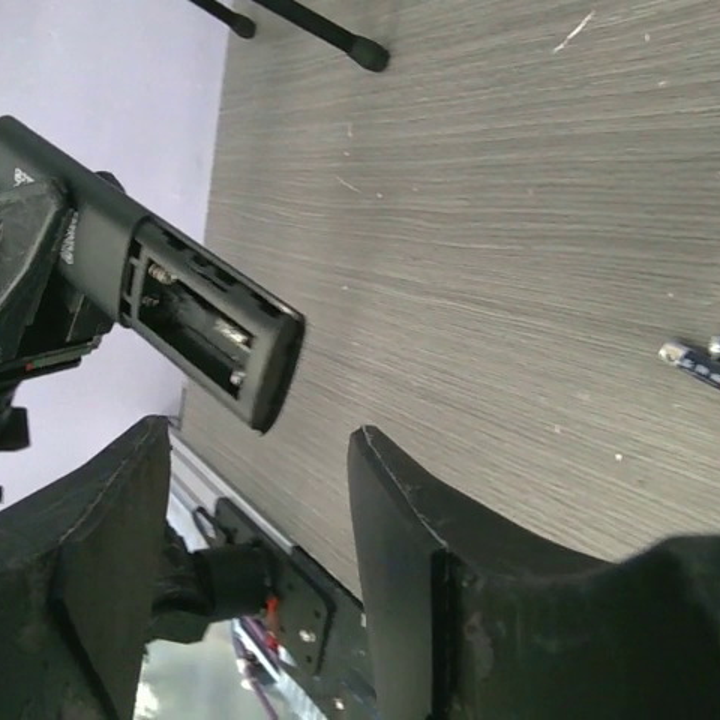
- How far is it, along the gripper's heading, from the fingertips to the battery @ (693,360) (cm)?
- 9.1cm
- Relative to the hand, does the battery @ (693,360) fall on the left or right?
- right
